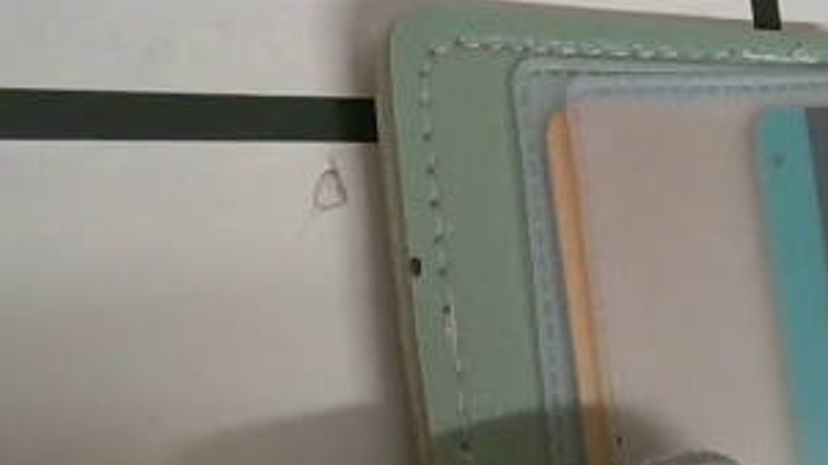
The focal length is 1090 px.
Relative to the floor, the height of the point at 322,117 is zero centimetres.
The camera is nine centimetres above the floor.
